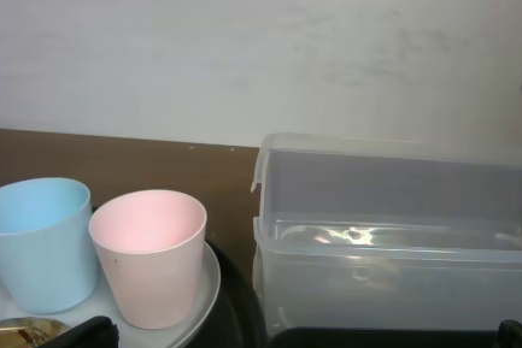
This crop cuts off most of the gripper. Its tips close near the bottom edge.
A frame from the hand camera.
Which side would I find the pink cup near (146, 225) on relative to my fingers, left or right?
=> Left
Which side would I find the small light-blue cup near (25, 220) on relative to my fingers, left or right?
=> Left
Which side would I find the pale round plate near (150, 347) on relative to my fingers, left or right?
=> Left
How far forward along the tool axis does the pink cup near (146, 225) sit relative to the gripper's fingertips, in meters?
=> 0.191 meters
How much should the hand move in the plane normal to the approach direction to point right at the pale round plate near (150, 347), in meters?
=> Left: 0.111 meters and down: 0.145 meters
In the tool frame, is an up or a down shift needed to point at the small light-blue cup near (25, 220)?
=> Down
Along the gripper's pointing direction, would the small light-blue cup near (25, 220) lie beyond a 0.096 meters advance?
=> Yep
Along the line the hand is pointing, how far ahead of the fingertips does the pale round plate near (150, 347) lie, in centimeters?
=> 13.7 centimeters
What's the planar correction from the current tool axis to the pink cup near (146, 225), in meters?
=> Left: 0.122 meters and down: 0.075 meters
